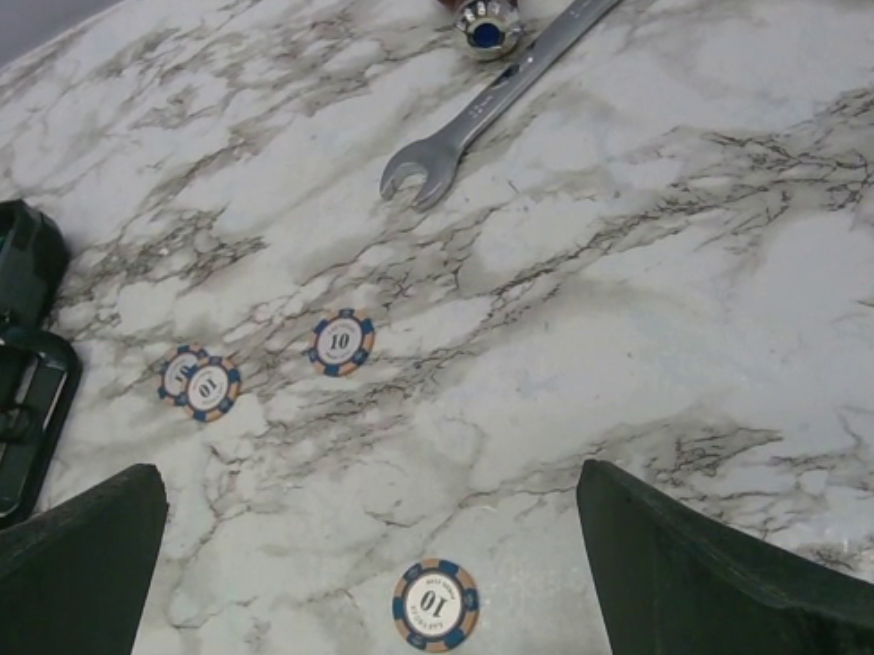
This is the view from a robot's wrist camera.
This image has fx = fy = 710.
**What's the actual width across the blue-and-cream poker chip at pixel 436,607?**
4.0 cm

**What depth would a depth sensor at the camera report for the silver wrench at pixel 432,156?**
40.2 cm

